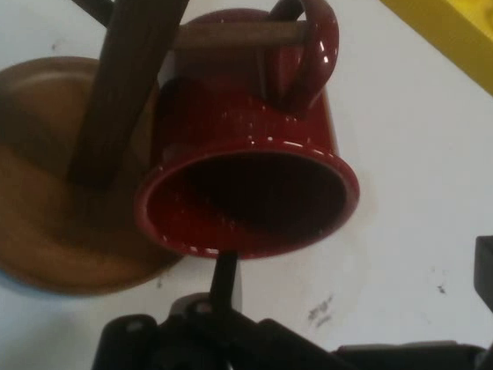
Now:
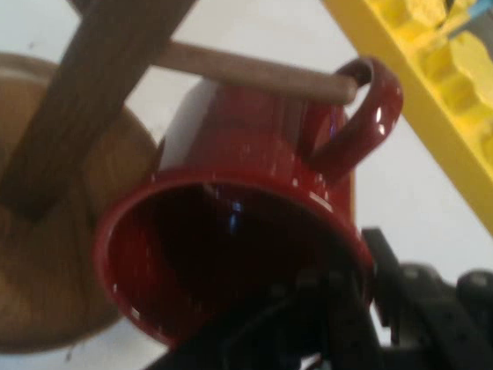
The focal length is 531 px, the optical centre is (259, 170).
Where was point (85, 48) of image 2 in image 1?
[110, 49]
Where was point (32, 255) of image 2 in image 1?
[109, 217]
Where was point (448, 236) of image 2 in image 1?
[460, 117]
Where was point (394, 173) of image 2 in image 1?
[399, 72]
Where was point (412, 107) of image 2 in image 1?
[412, 1]
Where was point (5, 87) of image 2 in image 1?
[47, 89]
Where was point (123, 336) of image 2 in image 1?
[197, 263]
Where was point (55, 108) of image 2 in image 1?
[98, 99]
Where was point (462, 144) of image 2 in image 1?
[468, 24]
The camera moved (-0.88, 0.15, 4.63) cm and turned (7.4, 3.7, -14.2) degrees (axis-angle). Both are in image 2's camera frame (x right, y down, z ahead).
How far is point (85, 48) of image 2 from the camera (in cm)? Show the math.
Match in image 1: (110, 49)
Lens distortion: small
Corrected for the turn = (110, 49) rotated by (-7.4, -3.7, 14.2) degrees = (103, 81)
Parallax in y = 81 - 48 = 33 px
Pixels from centre = 81 - 170 = -89 px
Depth = (focal length * move down - pixels from centre * move ahead) / parallax = (531 * 0.15 - (-89) * 4.63) / 33 = (79.65 - (-412.07)) / 33 = 491.72 / 33 = 14.9 cm
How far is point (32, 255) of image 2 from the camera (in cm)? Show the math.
Match in image 1: (109, 217)
Lens distortion: small
Corrected for the turn = (109, 217) rotated by (-7.4, -3.7, 14.2) degrees = (53, 244)
Parallax in x = 53 - 32 = 21 px
Pixels from centre = 53 - 259 = -206 px
Depth = (focal length * move right - pixels from centre * move ahead) / parallax = (531 * (-0.88) - (-206) * 4.63) / 21 = (-467.28 - (-953.78)) / 21 = 486.5 / 21 = 23.2 cm
